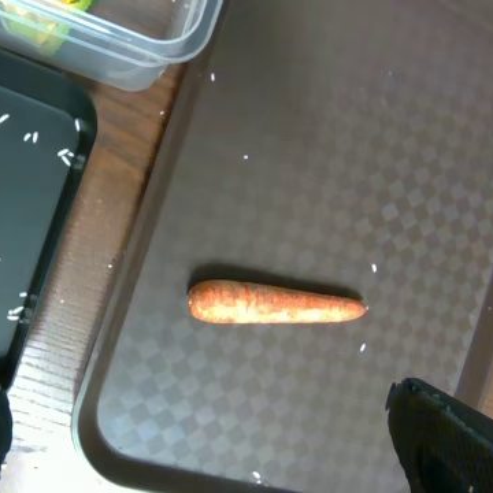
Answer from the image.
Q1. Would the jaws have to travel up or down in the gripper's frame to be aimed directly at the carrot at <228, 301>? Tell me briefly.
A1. Move down.

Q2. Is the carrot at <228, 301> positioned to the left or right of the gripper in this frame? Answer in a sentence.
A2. In the photo, the carrot at <228, 301> is found to the right of the gripper.

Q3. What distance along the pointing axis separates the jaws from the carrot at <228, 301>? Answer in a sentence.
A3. For the fingertips to be even with the carrot at <228, 301>, the arm must advance 168 millimeters.

